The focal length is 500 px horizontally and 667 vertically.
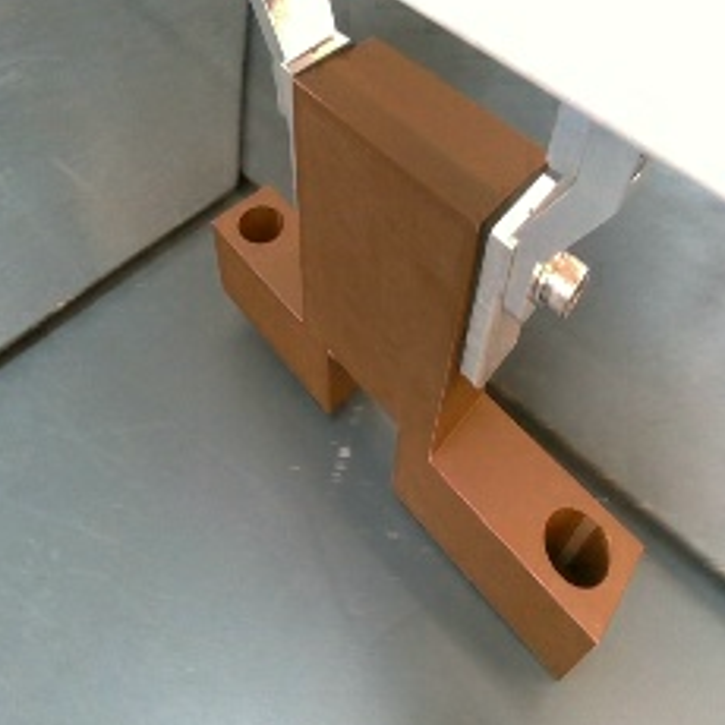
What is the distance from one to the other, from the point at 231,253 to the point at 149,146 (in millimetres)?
79

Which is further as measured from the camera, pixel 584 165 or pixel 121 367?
pixel 121 367

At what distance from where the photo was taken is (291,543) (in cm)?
17.9

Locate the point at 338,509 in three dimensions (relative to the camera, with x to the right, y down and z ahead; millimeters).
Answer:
(-9, 41, 186)

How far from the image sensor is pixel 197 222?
0.276 meters

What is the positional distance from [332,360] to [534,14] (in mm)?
136

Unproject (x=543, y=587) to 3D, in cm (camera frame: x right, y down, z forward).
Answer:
(5.5, 5.1, 14.8)

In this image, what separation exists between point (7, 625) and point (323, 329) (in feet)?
0.428

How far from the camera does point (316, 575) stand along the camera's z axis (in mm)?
173

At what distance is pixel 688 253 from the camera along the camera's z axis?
6.79 inches

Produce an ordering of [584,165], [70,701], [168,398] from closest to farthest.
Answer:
[584,165] → [70,701] → [168,398]

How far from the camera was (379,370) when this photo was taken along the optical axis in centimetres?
16.6

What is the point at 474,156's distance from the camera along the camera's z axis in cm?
12.4

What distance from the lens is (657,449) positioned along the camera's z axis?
0.569 ft

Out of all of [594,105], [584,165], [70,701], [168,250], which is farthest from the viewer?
[168,250]

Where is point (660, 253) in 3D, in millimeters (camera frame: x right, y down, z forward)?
(108, -30, 177)

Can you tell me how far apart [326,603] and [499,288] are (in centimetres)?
10.2

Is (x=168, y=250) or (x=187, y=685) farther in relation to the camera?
(x=168, y=250)

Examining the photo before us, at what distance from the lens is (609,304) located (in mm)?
184

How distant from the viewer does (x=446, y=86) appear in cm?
13.9

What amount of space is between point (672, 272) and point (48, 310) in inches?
10.37

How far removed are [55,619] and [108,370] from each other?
8.5 cm

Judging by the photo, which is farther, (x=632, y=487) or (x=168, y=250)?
(x=168, y=250)
